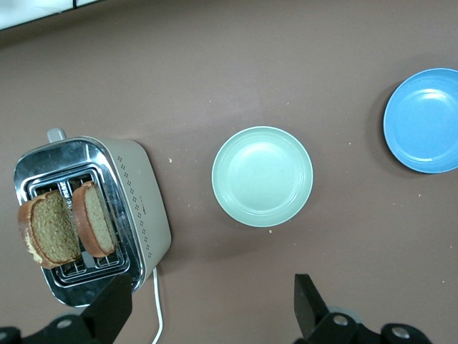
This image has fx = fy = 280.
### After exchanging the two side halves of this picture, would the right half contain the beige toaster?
Yes.

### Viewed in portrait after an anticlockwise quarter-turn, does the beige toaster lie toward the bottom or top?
Bottom.

